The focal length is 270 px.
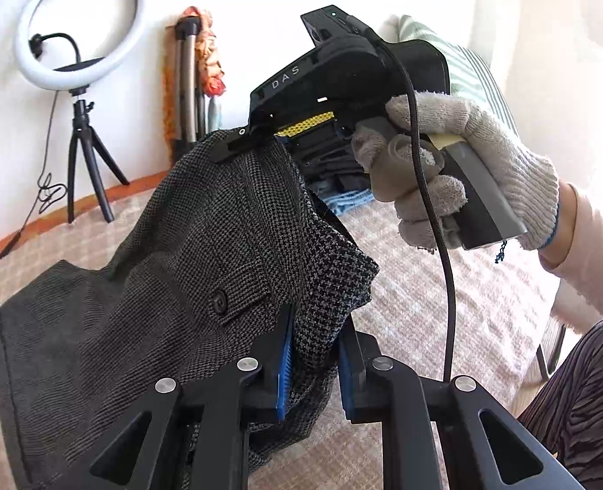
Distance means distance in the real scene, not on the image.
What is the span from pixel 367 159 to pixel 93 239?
1.271 ft

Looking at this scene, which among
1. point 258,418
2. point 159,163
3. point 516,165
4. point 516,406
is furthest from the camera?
point 159,163

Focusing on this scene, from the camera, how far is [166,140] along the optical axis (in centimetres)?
45.4

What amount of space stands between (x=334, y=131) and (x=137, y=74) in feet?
1.360

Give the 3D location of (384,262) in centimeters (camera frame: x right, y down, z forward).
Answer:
(10.8, 2.2, 34.1)

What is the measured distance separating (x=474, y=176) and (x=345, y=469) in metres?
0.222

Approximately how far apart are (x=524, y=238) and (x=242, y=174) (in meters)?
0.186

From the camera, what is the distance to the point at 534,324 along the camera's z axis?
0.868 ft

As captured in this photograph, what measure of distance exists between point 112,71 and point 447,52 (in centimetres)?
81.2

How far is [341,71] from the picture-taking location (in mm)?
129

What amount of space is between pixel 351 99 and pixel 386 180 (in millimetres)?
56

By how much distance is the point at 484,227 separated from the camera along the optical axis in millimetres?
120

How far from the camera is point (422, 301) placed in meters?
0.293

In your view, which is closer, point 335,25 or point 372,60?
point 372,60

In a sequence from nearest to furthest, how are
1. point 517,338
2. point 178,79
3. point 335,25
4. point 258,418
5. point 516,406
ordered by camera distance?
1. point 258,418
2. point 335,25
3. point 516,406
4. point 517,338
5. point 178,79

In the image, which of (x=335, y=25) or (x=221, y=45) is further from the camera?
(x=221, y=45)

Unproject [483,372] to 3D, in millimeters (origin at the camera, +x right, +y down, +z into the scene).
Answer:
(193, 138, 219)

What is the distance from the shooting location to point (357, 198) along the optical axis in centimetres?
41.5

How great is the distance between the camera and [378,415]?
0.063 meters

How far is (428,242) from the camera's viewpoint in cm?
15.1

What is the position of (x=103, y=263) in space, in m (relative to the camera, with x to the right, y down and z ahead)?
(-0.262, 0.025, 0.288)

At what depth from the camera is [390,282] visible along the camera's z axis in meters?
0.313

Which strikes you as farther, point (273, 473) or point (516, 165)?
point (273, 473)
